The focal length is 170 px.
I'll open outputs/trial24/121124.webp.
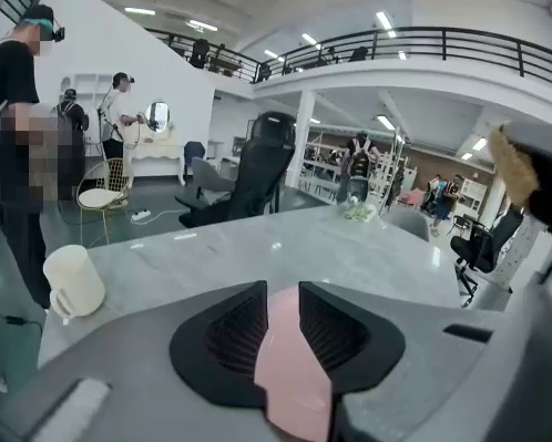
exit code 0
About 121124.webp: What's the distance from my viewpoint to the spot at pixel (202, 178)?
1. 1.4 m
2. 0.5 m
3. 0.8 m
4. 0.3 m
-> 1
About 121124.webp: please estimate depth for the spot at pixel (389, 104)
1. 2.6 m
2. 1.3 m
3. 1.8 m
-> 1
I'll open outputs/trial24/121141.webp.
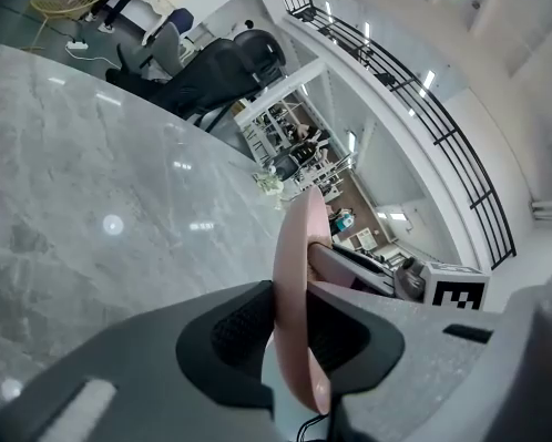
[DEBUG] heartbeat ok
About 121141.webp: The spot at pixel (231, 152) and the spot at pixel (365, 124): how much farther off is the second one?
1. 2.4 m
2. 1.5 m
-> 1
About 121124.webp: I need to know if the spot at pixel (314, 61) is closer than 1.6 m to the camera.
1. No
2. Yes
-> 1
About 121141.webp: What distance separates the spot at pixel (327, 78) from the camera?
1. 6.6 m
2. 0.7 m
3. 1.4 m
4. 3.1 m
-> 4
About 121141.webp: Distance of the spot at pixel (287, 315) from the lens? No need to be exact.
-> 0.1 m
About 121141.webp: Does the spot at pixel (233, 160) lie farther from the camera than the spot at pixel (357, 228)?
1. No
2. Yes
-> 1
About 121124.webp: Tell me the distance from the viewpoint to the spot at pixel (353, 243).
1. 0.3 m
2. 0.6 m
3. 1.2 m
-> 2
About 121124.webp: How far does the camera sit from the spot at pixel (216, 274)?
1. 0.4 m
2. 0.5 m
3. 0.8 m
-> 1
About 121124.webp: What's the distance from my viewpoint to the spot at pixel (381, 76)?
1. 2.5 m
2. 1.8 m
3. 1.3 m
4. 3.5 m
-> 2
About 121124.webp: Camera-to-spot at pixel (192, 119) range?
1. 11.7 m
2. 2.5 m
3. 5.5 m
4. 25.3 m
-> 2
